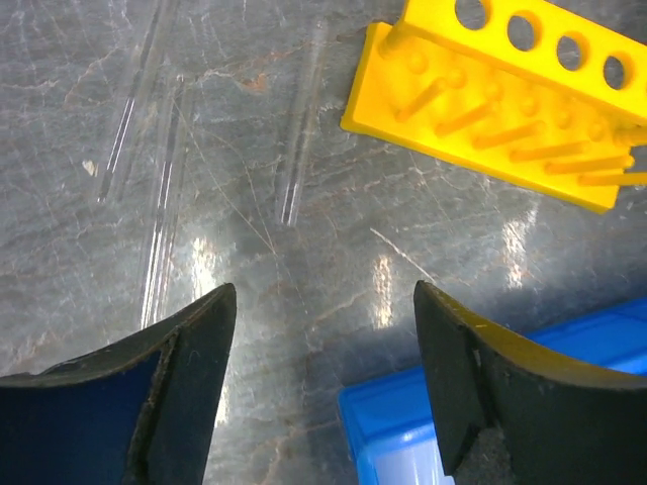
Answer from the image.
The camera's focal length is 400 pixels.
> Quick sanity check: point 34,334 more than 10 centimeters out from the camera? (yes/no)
yes
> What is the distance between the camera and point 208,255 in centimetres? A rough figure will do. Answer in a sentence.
I'd say 28 centimeters.
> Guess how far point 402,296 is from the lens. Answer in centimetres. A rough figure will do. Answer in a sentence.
The camera is 31 centimeters from point 402,296.
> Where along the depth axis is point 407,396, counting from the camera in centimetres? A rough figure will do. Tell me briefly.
Roughly 27 centimeters from the viewpoint.
